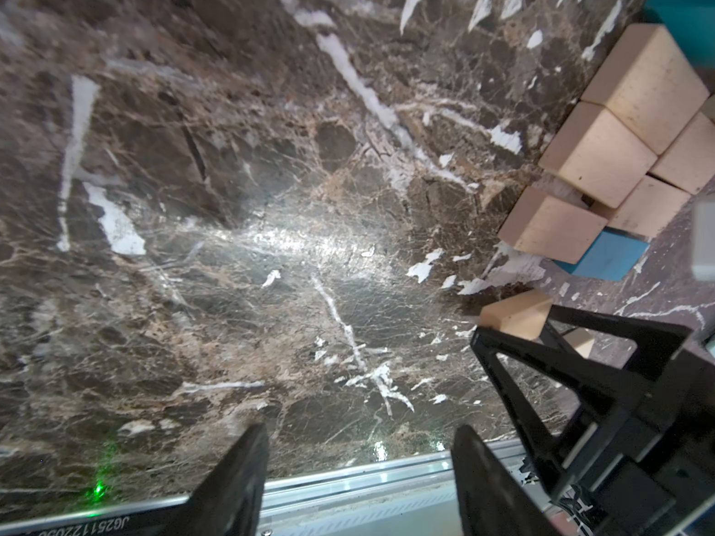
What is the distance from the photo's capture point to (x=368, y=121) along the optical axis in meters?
0.116

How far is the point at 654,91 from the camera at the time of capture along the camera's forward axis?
133 mm

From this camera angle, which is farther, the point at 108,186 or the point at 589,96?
the point at 589,96

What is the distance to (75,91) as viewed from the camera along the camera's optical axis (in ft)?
0.283

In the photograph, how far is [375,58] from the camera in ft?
0.345

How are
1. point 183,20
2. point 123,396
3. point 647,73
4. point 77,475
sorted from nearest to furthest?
point 183,20
point 647,73
point 123,396
point 77,475

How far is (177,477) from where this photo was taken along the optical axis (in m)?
0.201

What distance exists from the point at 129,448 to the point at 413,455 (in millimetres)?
246

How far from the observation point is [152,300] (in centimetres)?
12.8

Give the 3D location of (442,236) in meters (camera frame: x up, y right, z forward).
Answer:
(0.015, 0.044, 0.160)

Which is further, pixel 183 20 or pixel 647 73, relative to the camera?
pixel 647 73

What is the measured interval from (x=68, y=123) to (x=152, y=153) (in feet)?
0.068

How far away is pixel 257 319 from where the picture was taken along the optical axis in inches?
5.95

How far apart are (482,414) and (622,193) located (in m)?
0.230

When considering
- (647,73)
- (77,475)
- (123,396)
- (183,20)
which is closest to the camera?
(183,20)

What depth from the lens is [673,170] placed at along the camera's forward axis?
0.166 m

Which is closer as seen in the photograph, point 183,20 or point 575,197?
point 183,20

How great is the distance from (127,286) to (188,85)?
7.6cm

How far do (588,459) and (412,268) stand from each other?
0.106 meters

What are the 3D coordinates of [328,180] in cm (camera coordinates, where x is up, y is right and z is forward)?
(3.3, -1.2, 12.3)

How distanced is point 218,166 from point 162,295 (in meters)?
0.057

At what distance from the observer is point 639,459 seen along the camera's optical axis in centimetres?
12.3

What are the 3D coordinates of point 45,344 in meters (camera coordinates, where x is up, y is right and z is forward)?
(-0.029, -0.125, 0.123)
